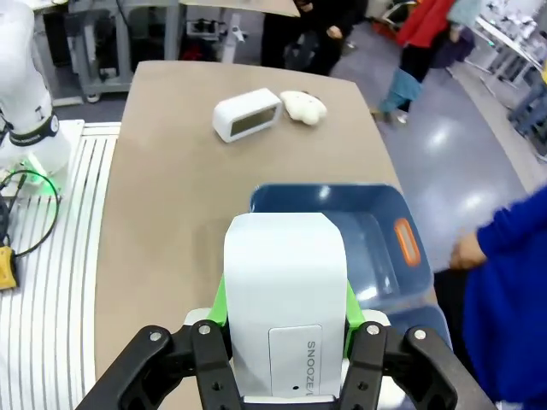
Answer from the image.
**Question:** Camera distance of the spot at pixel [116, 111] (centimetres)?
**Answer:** 165.0 cm

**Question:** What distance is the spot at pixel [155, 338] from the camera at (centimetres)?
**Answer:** 9.7 cm

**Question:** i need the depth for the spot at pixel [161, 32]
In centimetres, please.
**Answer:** 182.4 cm

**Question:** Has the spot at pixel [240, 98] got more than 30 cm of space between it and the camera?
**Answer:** yes

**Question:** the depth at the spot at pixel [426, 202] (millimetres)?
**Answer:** 1841 mm

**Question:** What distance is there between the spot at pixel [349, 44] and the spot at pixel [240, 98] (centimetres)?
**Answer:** 256.7 cm

